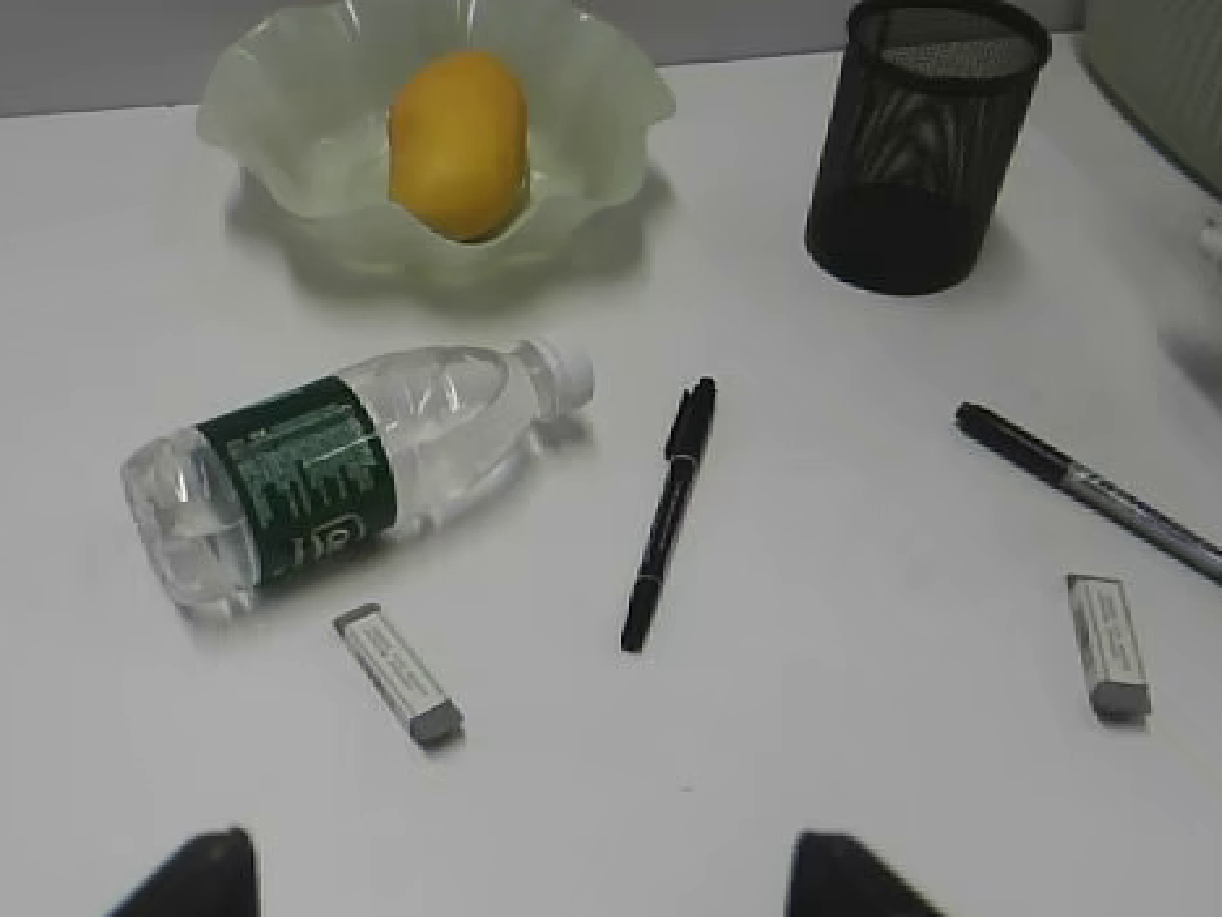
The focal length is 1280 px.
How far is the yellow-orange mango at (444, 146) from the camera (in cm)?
56.5
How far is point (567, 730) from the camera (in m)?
0.418
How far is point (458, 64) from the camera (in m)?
0.580
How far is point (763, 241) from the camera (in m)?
0.602
